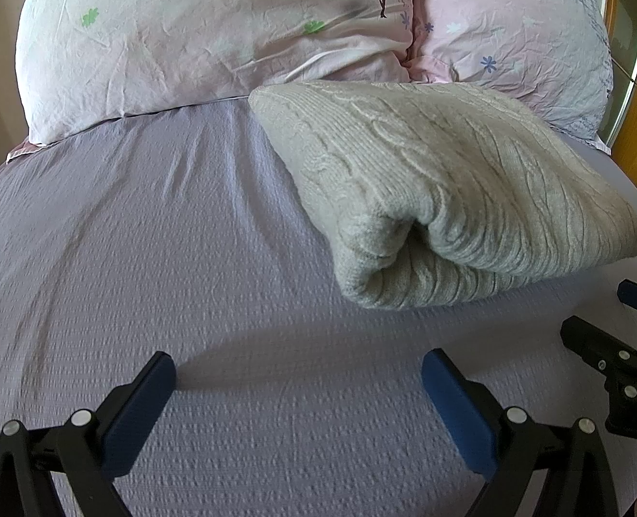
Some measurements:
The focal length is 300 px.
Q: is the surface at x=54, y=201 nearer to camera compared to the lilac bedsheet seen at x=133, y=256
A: Nope
